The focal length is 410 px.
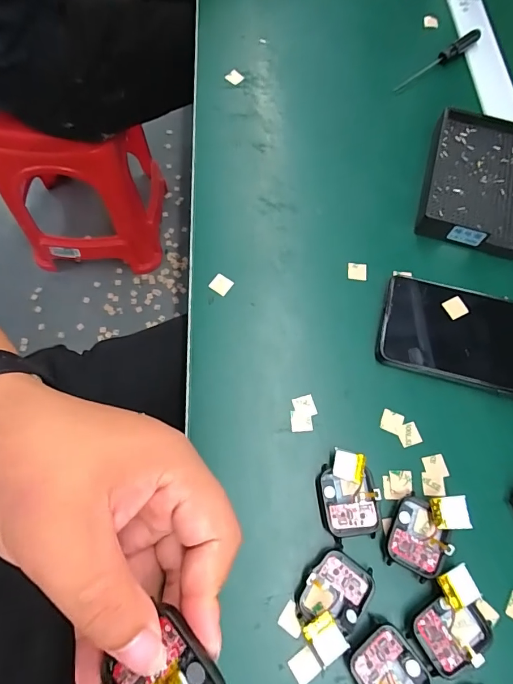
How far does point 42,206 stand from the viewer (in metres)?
1.25

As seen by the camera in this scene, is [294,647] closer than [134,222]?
Yes

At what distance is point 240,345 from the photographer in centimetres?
31.8

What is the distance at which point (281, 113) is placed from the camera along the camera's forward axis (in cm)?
41.5

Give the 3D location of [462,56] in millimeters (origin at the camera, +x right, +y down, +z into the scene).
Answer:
(229, -316, 452)

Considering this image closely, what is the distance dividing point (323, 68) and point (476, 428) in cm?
39.3

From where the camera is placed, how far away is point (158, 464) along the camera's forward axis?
16.4 centimetres

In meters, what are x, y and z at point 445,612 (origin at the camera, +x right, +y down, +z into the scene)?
(0.117, 0.168, 0.253)

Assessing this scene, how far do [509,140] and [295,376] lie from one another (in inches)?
12.28

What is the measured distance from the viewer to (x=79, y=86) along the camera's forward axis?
2.157ft

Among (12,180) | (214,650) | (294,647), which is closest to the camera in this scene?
(214,650)

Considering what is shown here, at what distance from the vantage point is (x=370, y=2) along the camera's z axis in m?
0.48

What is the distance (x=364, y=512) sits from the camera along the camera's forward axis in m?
0.27

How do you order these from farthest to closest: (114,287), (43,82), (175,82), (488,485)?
(114,287) → (175,82) → (43,82) → (488,485)

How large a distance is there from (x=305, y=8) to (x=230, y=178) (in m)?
0.26

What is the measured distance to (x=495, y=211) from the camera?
1.185ft

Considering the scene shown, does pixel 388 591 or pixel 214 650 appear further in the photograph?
pixel 388 591

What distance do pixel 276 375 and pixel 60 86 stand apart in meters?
0.63

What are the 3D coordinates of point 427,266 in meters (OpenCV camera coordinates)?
(0.150, -0.066, 0.359)

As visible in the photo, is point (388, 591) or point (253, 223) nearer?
point (388, 591)

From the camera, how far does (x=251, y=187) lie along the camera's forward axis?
0.37 meters

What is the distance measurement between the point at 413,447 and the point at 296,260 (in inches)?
6.90

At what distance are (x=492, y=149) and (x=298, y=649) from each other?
1.442 ft
